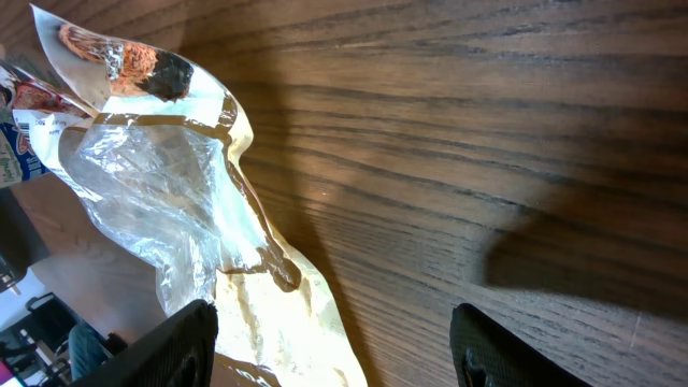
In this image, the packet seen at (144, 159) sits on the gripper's left.
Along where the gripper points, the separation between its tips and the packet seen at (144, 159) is 4 cm.
